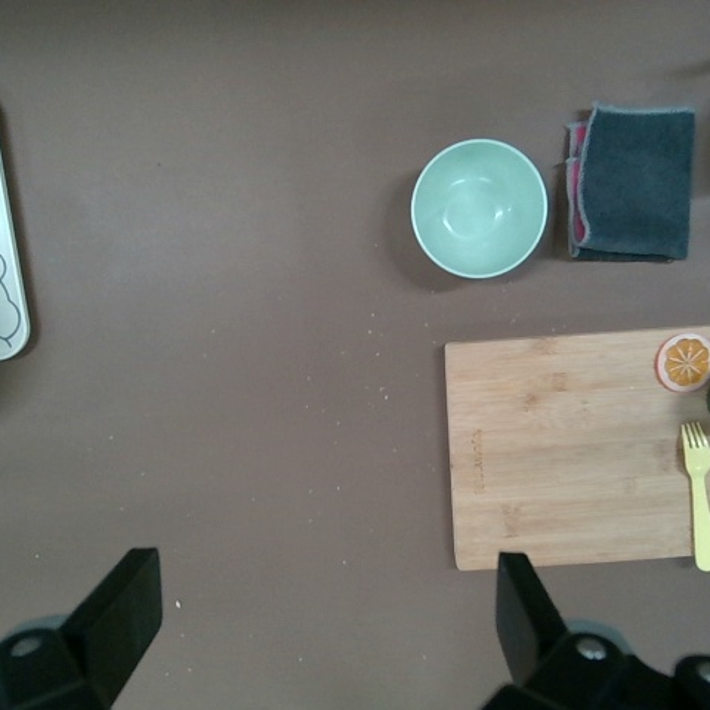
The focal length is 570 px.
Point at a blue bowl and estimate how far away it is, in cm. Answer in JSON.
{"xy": [478, 200], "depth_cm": 53.6}
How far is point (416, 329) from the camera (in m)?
0.57
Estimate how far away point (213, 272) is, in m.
0.57
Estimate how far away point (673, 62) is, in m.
0.53
